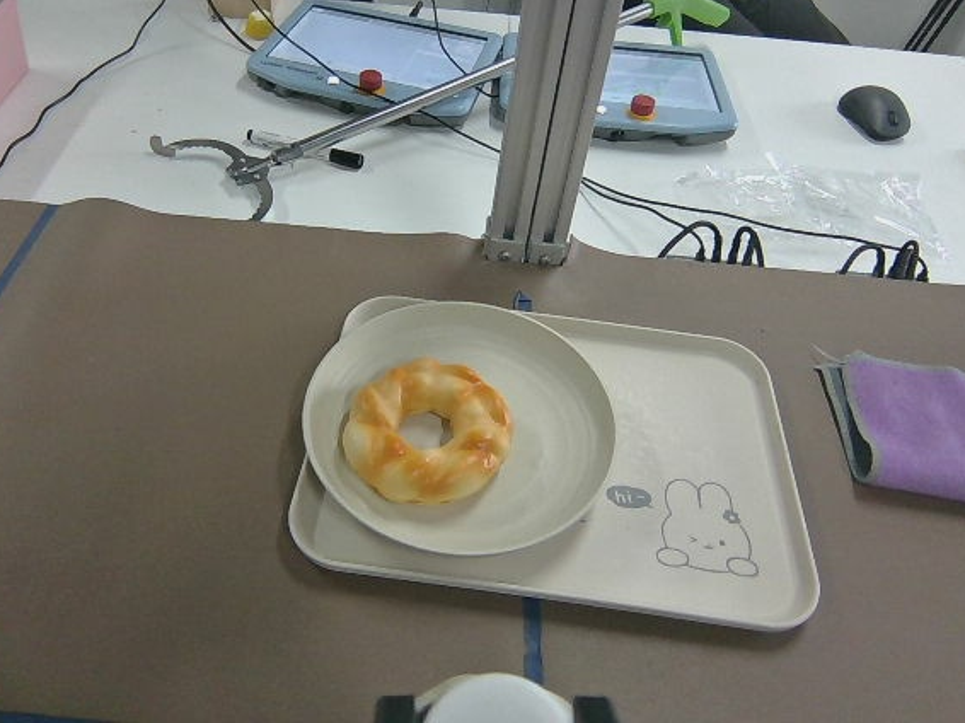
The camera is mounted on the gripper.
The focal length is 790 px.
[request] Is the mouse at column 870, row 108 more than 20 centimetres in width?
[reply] No
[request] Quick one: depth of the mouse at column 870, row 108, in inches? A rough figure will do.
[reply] 42
